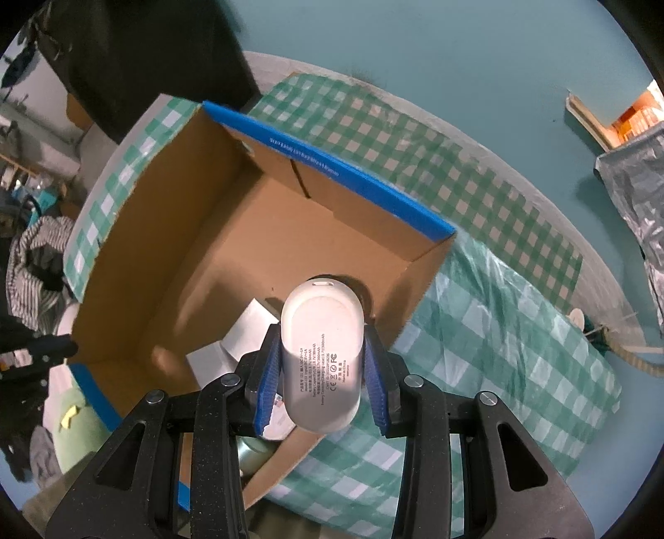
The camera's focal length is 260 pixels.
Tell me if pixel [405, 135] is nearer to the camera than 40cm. No
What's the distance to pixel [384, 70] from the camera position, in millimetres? About 511mm
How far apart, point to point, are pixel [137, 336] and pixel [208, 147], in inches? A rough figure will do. About 9in
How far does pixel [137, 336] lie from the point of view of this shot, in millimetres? About 253mm
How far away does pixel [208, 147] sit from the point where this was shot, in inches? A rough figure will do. About 8in
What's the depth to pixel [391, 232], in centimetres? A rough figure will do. About 20cm
